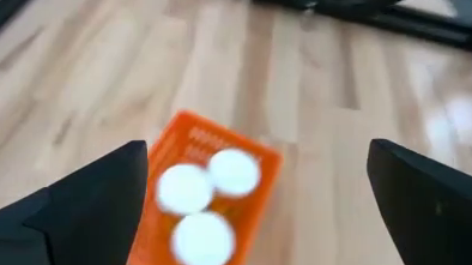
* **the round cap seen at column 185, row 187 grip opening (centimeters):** 4.6
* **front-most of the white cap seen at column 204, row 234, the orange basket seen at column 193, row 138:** white cap
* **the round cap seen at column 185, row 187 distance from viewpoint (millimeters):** 317
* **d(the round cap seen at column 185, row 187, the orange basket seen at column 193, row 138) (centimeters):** 8.5
